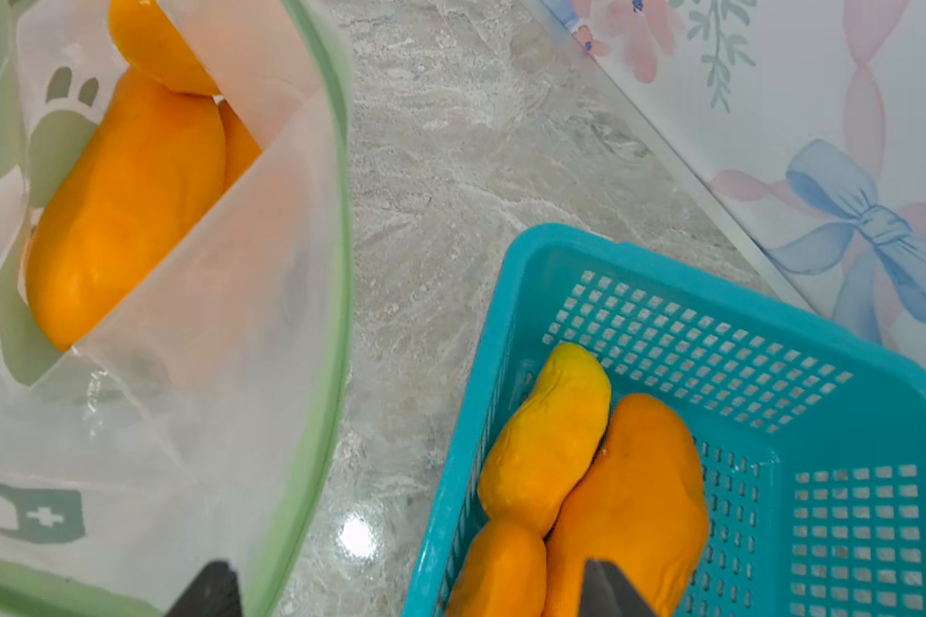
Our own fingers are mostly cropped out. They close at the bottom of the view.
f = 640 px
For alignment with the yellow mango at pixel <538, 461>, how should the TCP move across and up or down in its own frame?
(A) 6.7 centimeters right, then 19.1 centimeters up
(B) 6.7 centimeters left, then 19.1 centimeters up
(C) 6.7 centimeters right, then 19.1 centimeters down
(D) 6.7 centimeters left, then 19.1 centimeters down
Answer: C
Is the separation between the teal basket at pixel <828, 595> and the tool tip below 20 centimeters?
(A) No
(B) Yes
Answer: A
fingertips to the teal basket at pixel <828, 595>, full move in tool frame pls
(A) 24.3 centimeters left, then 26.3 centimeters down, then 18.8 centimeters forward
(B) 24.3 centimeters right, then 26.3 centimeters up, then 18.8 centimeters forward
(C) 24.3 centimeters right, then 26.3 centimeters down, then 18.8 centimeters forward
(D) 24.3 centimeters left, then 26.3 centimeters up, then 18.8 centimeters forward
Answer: C
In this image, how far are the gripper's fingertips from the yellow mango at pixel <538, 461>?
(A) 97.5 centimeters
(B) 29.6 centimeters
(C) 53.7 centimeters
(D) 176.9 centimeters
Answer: B
